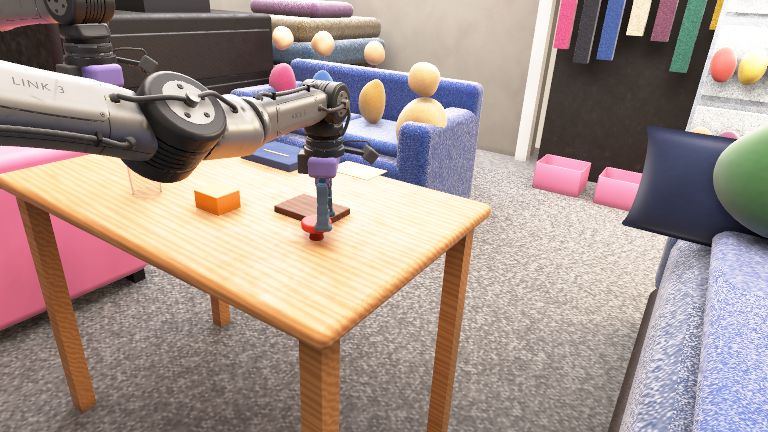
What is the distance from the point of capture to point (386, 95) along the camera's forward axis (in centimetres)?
301.8

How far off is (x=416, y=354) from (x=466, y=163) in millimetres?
1407

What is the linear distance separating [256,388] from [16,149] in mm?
1077

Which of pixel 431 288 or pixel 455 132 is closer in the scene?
pixel 431 288

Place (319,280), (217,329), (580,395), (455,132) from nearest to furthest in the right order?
(319,280)
(580,395)
(217,329)
(455,132)

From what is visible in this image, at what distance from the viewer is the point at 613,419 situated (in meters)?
1.290

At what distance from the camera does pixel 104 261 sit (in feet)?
6.127

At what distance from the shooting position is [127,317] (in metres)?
1.845

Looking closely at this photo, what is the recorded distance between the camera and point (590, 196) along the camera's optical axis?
3.237m

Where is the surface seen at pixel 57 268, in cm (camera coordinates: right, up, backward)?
(-83.3, -13.4, -126.0)

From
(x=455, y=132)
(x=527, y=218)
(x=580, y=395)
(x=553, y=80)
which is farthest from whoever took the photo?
(x=553, y=80)

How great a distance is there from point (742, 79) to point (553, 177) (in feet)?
3.626

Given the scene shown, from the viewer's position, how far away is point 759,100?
2.577 meters

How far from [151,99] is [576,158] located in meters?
3.431

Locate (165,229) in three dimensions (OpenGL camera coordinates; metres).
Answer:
(-0.411, -0.025, -0.929)

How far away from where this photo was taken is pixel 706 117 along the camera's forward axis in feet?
8.949

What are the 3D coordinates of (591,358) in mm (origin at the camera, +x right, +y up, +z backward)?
(735, -505, -1751)

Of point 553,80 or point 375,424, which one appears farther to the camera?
point 553,80

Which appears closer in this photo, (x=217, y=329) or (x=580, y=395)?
(x=580, y=395)

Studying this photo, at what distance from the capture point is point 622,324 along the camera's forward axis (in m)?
1.947

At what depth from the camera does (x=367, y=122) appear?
9.733 ft

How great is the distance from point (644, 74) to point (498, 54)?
3.549ft

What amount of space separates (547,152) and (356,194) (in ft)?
9.210
